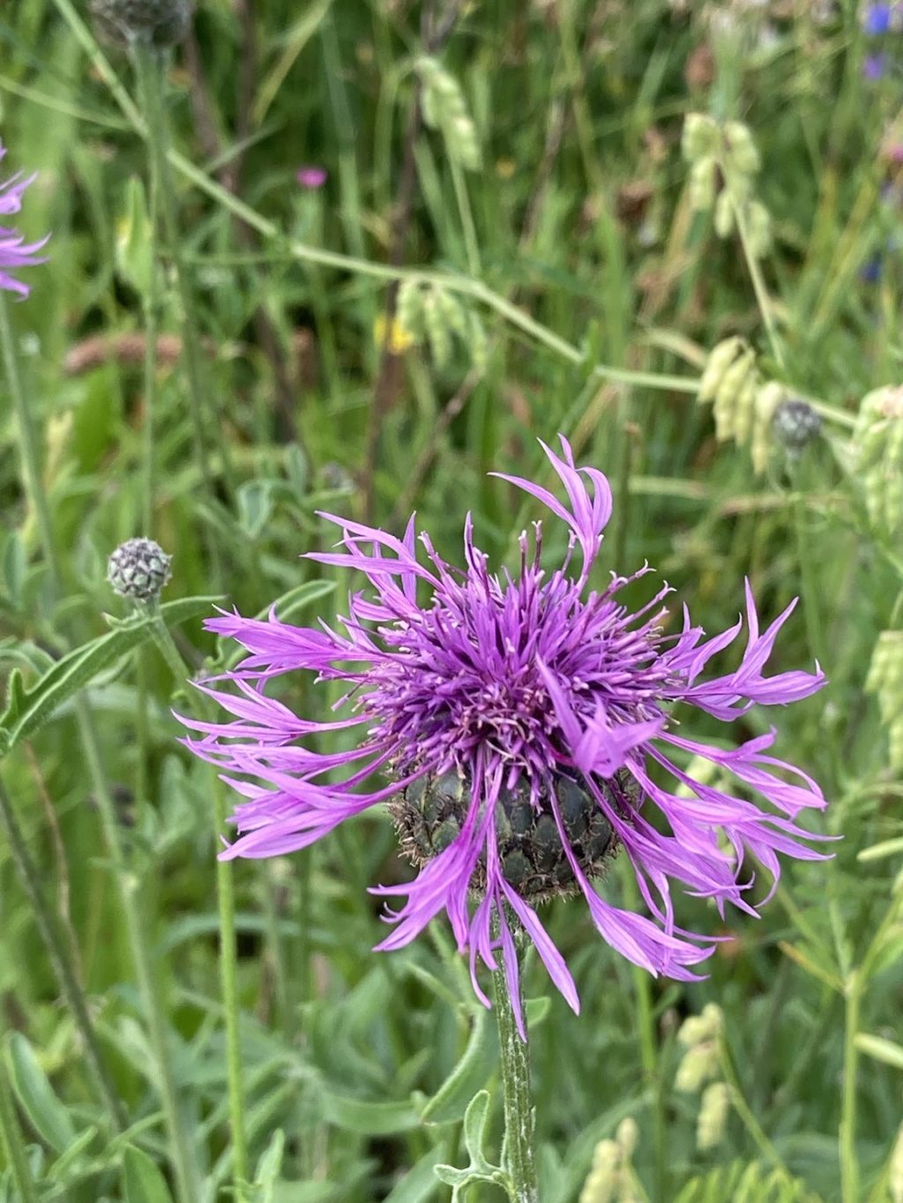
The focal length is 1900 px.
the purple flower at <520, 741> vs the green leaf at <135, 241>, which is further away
The green leaf.
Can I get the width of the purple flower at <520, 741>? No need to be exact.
54 millimetres.
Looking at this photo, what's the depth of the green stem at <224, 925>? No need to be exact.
205 millimetres.
